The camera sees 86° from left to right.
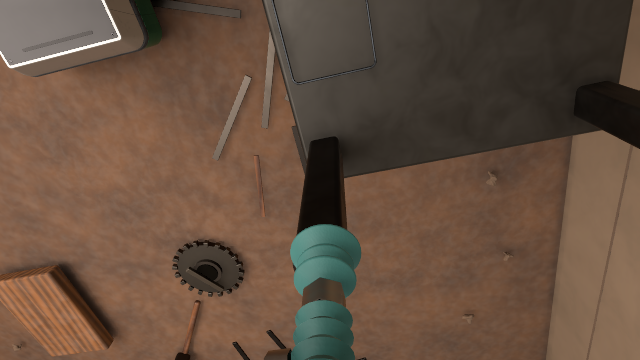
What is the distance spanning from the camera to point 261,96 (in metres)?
1.383

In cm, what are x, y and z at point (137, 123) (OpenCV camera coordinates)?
(-76.3, -23.6, 145.2)

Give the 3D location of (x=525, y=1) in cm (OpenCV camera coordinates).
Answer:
(28.1, -24.4, 47.6)

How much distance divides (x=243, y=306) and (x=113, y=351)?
96.5cm

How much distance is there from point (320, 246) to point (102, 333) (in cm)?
240.3

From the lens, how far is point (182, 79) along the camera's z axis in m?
1.360

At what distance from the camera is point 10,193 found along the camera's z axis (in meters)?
1.637

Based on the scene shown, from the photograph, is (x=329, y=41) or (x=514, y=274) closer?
(x=329, y=41)

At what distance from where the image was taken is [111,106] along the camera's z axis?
1.421m

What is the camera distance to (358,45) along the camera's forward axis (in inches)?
20.03

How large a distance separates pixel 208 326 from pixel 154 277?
446mm

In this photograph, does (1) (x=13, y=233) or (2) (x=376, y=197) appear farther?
(1) (x=13, y=233)

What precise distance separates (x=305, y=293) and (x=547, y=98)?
58.5cm

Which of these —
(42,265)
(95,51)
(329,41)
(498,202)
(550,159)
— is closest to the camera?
(329,41)

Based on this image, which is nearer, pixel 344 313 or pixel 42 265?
pixel 344 313

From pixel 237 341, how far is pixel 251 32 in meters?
1.745

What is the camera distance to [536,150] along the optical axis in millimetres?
1459

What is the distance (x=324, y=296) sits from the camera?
9.7cm

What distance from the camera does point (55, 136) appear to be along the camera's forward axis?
1.491 metres

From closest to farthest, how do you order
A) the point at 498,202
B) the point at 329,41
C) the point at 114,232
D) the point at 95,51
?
the point at 329,41 < the point at 95,51 < the point at 498,202 < the point at 114,232

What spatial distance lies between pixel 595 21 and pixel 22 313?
8.546ft

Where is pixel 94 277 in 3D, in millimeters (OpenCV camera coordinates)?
(-1221, 528, 1880)

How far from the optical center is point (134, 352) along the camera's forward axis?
2.178 metres
